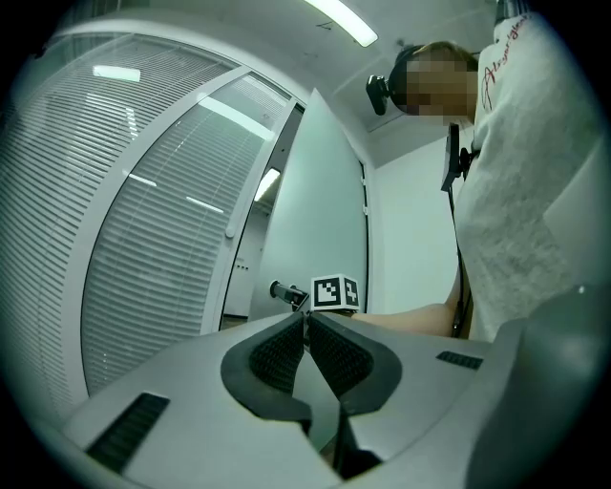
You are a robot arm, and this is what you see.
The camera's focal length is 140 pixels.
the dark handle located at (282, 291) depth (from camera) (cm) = 33
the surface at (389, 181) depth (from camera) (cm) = 131
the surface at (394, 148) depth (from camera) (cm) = 155
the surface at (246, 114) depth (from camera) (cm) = 56
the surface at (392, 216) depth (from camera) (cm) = 120
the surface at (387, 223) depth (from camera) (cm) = 122
